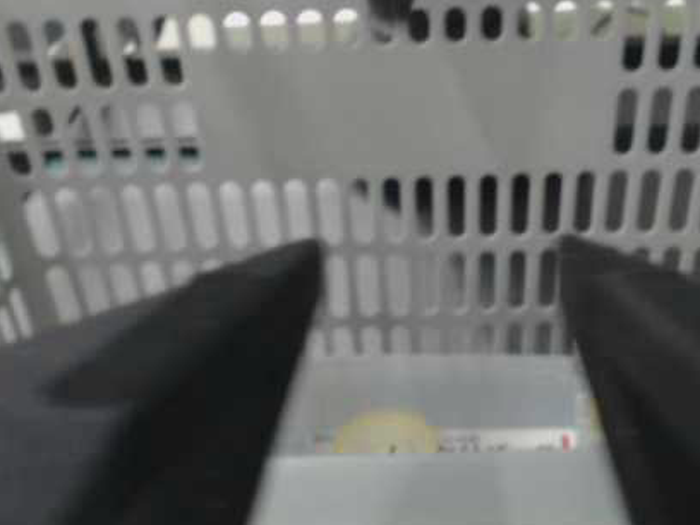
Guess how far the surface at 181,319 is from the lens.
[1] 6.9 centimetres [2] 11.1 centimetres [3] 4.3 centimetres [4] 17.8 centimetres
2
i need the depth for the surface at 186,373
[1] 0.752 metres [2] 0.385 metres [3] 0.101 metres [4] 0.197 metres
3
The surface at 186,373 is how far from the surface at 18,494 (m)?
0.023 metres.
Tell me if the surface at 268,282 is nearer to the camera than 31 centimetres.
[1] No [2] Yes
2
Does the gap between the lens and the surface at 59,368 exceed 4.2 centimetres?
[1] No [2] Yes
2
